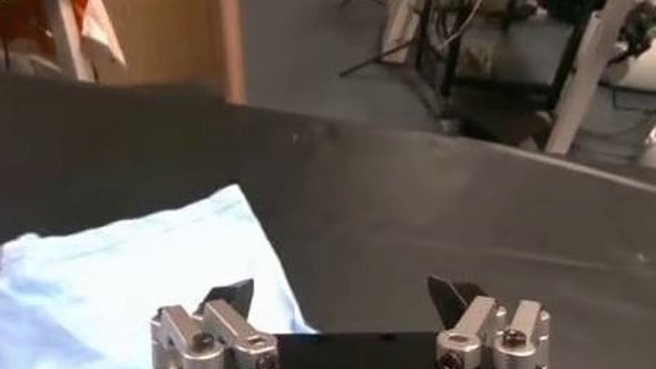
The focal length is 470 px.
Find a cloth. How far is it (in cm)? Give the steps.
Location: (102, 274)
Edge pixels: (47, 312), (276, 257)
Apparent size = sqrt((276 - 47)^2 + (312 - 257)^2) = 236 px
Physical size ≈ 13.8 cm
Distance = focal length * physical size / apparent size = 470 * 13.8 / 236 = 27.5 cm
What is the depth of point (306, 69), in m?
2.418
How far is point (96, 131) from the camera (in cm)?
42.5
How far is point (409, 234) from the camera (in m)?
0.342
